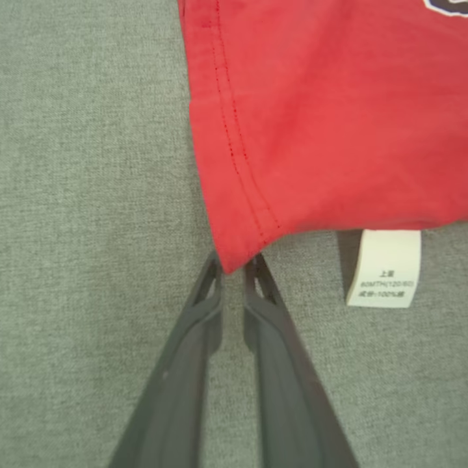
Q: Is the white care label or the red fabric the nearer one?
A: The white care label
Q: Looking at the picture, what's the actual width of the white care label? Use centimetres. A rough figure will do.
A: 2 centimeters
Q: Estimate the real-world distance between the white care label and the red fabric. Use centimetres. A rough figure will do.
A: 7 centimeters
